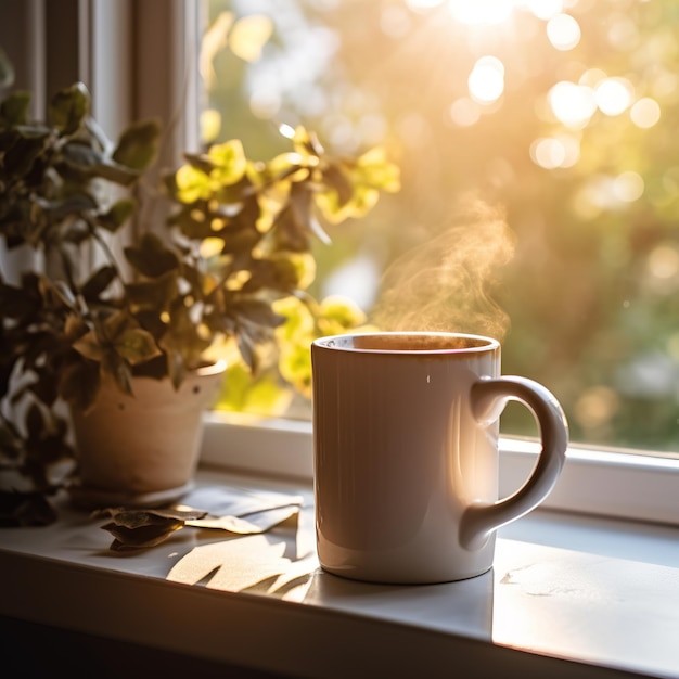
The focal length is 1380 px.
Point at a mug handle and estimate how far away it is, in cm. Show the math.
Pixel: (547, 458)
Opposite edges: (479, 547), (532, 380)
Span in the image = sqrt((532 - 479)**2 + (547 - 380)**2) = 175 px
Actual span ~ 7.5 cm
Distance from the camera = focal length * actual span / span in the image = 1380 * 7.5 / 175 = 59.1 cm
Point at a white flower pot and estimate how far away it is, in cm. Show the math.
Pixel: (142, 440)
Opposite edges: (74, 502), (225, 367)
Span in the image = sqrt((225 - 74)**2 + (502 - 367)**2) = 203 px
Actual span ~ 10.7 cm
Distance from the camera = focal length * actual span / span in the image = 1380 * 10.7 / 203 = 72.7 cm
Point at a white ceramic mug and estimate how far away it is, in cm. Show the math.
Pixel: (418, 453)
Opposite edges: (400, 581), (435, 334)
Span in the image = sqrt((435 - 400)**2 + (581 - 334)**2) = 249 px
Actual span ~ 10.9 cm
Distance from the camera = focal length * actual span / span in the image = 1380 * 10.9 / 249 = 60.4 cm
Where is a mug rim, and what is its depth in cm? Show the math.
Pixel: (350, 336)
Opposite edges: (311, 343), (498, 343)
Span in the image = 498 - 311 = 187 px
Actual span ~ 8.6 cm
Distance from the camera = focal length * actual span / span in the image = 1380 * 8.6 / 187 = 63.5 cm
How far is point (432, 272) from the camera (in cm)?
75.6
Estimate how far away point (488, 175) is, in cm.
78.4
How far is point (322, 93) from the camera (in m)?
0.839
